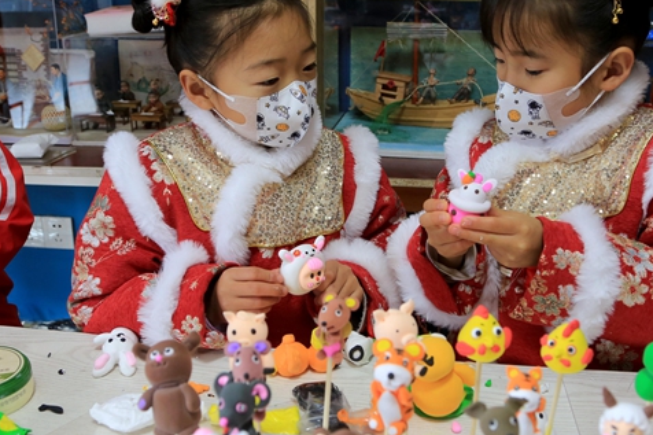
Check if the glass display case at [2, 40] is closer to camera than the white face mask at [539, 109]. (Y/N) N.
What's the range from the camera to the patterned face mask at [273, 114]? 106.1 centimeters.
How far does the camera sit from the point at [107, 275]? 105.1 centimeters.
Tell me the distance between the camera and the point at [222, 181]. 108.5 centimeters.
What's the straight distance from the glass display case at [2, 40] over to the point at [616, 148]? 123.3 centimeters.
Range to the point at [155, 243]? 108.3 centimeters.
